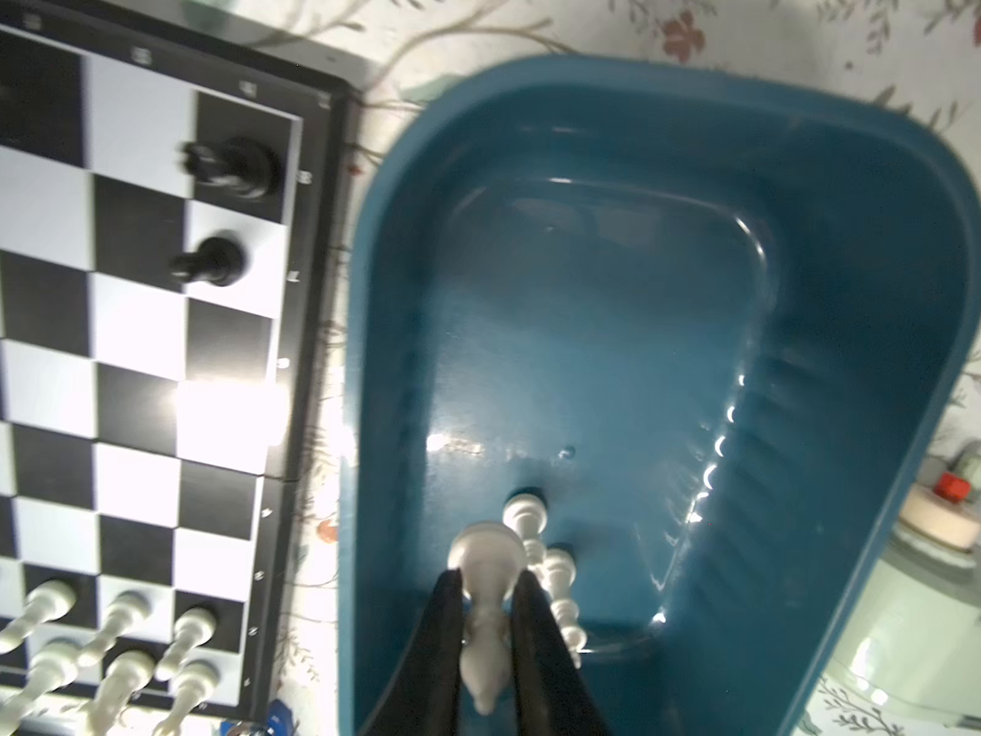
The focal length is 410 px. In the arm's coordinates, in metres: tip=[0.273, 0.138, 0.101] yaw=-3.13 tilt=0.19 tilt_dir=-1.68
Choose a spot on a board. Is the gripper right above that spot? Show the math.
Board: at (132, 408)
Going straight down, the gripper lands at: (486, 594)
Gap right in the image ≈ -0.135 m
Gap up in the image ≈ 0.014 m
Image right, in the arm's axes = (cos(yaw), sin(yaw)) = (cos(-3.13), sin(-3.13)) = (-1.000, -0.012)
Image up, in the arm's axes = (-sin(yaw), cos(yaw)) = (0.012, -1.000)
Move = gap right * image right + gap up * image up = -0.135 * (-1.000, -0.012) + 0.014 * (0.012, -1.000) = (0.135, -0.012) m
Goal = tip + move = (0.273, 0.138) + (0.135, -0.012) = (0.408, 0.126) m
Length of the move = sqrt(0.135^2 + (-0.012)^2) = 0.136 m
Lined up (within 0.02 m)? 0.136 >= 0.02, so no
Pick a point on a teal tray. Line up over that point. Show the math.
Teal tray: at (877, 267)
Going straight down, the gripper lands at: (486, 594)
Gap right in the image ≈ 0.119 m
Gap up in the image ≈ 0.066 m
Image right, in the arm's axes = (cos(yaw), sin(yaw)) = (cos(-3.13), sin(-3.13)) = (-1.000, -0.012)
Image up, in the arm's axes = (-sin(yaw), cos(yaw)) = (0.012, -1.000)
Move = gap right * image right + gap up * image up = 0.119 * (-1.000, -0.012) + 0.066 * (0.012, -1.000) = (-0.118, -0.067) m
Goal = tip + move = (0.273, 0.138) + (-0.118, -0.067) = (0.155, 0.071) m
Length of the move = sqrt((-0.118)^2 + (-0.067)^2) = 0.136 m
Lined up to begin with (within 0.02 m)? 0.136 >= 0.02, so no
